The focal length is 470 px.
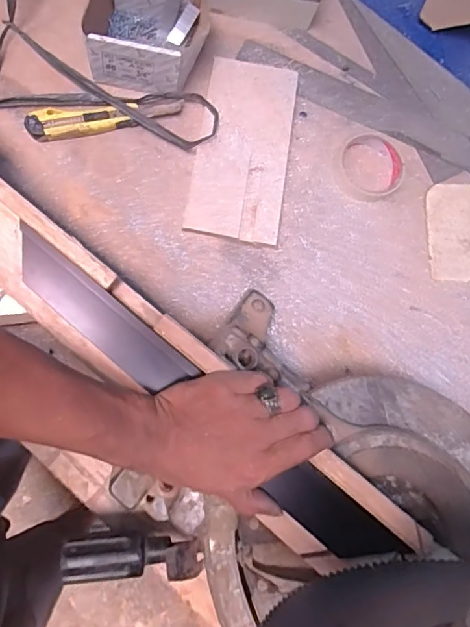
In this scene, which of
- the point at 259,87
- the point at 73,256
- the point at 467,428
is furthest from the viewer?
the point at 259,87

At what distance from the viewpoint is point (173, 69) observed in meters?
0.53

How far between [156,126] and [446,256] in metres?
0.40

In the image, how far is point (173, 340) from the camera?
0.44 metres

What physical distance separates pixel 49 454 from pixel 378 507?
12.76 inches

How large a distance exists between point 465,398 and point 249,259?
11.49 inches

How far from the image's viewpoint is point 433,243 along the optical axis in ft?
2.04

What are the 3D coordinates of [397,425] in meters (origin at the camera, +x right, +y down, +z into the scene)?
(0.153, 0.097, 0.518)

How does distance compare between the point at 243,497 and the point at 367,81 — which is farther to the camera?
the point at 367,81

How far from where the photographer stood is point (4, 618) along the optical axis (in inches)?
23.74

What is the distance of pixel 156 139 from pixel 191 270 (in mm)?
176

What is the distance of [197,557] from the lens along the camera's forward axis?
19.60 inches

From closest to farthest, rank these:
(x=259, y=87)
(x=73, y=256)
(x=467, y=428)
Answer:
(x=73, y=256) → (x=467, y=428) → (x=259, y=87)

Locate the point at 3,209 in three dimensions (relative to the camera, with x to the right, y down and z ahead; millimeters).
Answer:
(-239, -109, 450)

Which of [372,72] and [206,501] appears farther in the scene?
[372,72]

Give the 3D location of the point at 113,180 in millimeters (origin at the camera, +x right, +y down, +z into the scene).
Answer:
(-154, -172, 562)

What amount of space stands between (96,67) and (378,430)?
515 millimetres

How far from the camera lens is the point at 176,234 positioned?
570 millimetres

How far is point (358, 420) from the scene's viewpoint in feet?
1.68

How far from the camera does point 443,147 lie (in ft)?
2.10

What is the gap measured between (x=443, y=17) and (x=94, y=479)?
2.474 feet

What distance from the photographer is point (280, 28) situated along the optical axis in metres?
0.61

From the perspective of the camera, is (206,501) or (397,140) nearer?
(206,501)
